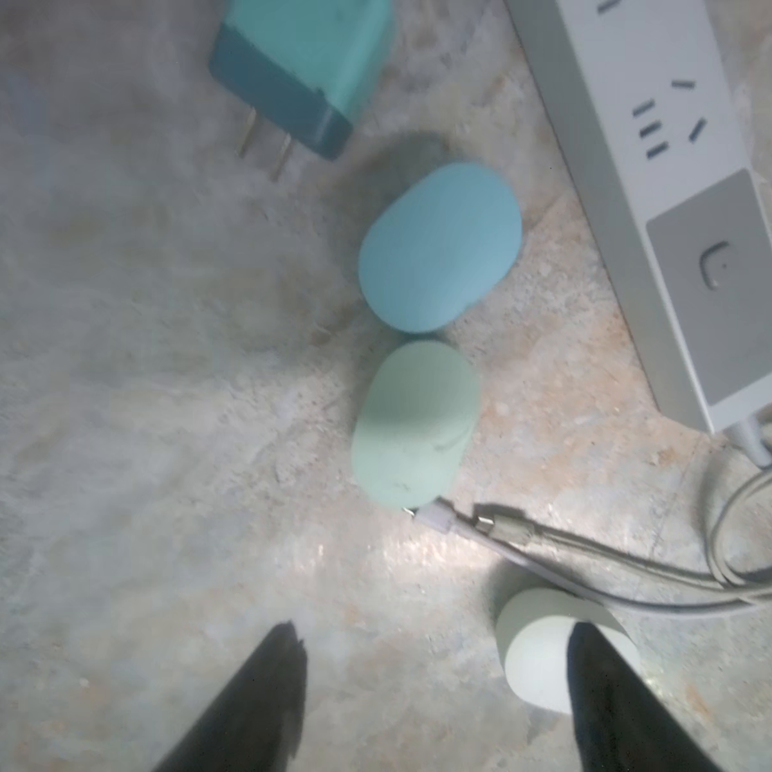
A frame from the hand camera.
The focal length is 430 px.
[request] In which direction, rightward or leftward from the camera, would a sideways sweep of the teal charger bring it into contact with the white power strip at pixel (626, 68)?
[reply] Rightward.
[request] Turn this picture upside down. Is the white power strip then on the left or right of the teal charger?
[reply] Left.
